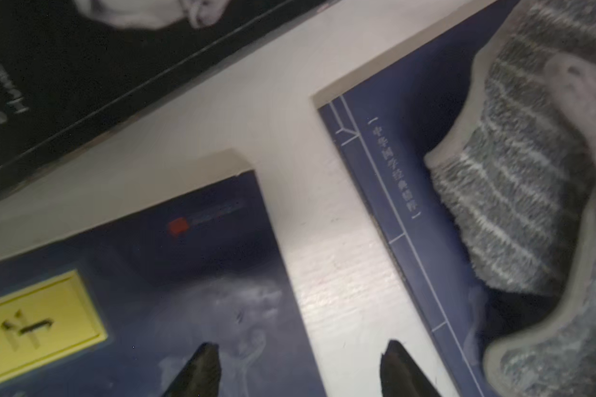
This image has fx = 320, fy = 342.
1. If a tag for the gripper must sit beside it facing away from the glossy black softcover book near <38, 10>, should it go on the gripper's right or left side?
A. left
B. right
B
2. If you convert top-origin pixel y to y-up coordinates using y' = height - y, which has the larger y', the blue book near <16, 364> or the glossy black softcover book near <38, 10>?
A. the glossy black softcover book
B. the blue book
A
